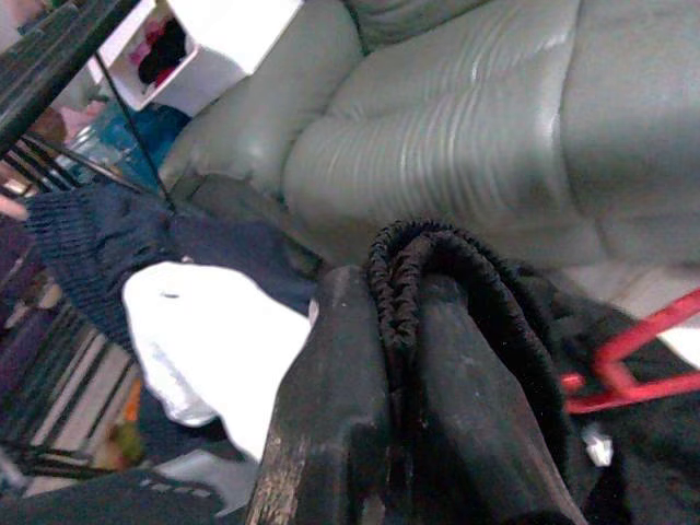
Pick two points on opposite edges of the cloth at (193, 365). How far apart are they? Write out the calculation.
Physical span ≈ 8.9 cm
Edge pixels: (173, 419), (231, 270)
Span in the image = sqrt((231 - 173)^2 + (419 - 270)^2) = 160 px
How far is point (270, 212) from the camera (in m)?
0.895
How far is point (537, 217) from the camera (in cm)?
58.6
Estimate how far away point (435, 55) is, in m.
0.788
